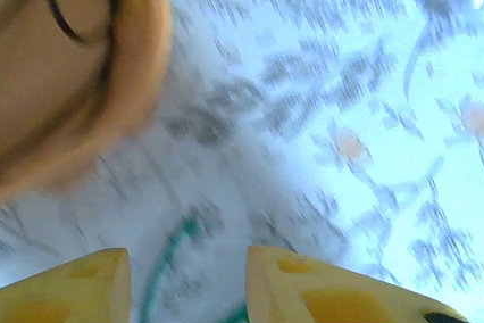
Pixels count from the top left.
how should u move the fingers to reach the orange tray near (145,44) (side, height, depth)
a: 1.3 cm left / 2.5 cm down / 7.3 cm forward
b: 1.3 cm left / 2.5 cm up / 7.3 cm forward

b

